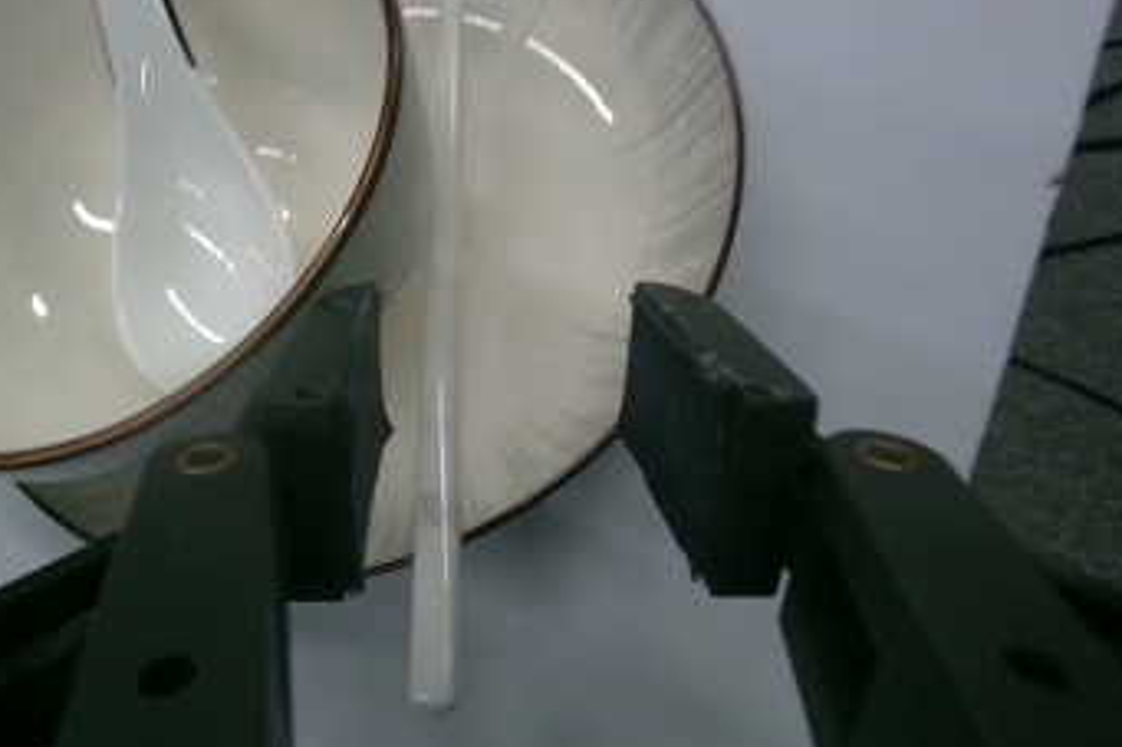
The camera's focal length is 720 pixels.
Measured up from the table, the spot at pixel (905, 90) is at zero inches.
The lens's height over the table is six inches.
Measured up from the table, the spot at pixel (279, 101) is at one inch.
